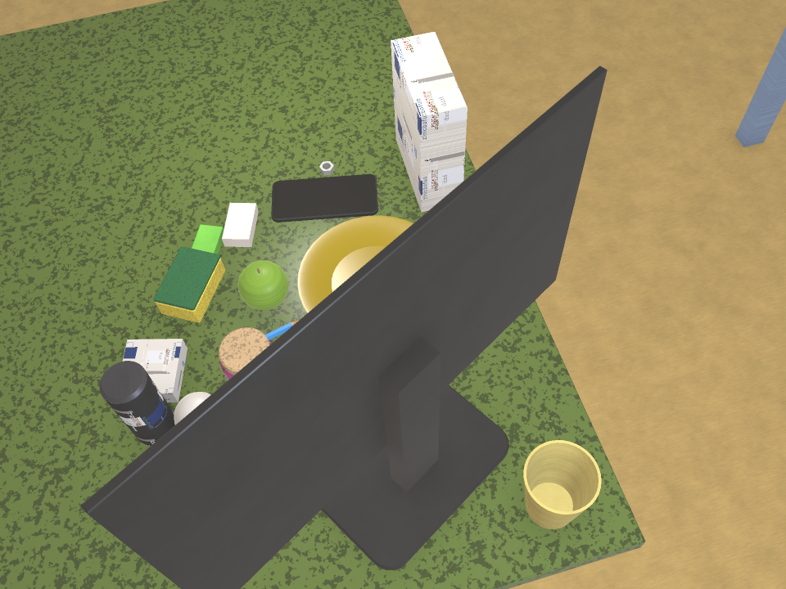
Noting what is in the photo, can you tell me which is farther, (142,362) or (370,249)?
(370,249)

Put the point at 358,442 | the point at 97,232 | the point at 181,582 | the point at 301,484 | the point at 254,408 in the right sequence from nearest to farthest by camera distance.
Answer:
the point at 254,408 → the point at 181,582 → the point at 301,484 → the point at 358,442 → the point at 97,232

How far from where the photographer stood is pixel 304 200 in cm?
115.2

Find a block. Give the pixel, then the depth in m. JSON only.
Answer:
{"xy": [209, 239], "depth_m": 1.109}

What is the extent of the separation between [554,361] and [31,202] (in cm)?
81.5

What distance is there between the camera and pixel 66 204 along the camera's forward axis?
1178 mm

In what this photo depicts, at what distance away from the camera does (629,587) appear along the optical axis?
158.4 cm

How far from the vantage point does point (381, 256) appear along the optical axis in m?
0.567

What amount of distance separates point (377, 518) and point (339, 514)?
4.4 centimetres

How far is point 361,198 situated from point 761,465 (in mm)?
1150

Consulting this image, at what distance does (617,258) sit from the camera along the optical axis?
2020 millimetres

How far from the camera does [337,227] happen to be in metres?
1.113

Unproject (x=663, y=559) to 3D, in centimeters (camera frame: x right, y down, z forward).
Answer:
(56.2, 55.0, 161.1)

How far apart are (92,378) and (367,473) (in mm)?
390

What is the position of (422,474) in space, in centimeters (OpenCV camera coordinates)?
(3.4, 21.1, 91.0)

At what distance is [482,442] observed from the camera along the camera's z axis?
0.936 metres

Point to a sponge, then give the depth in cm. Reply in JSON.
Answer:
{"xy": [190, 284], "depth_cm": 104.3}

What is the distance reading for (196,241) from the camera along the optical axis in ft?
3.632

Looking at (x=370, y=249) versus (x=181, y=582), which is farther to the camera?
(x=370, y=249)
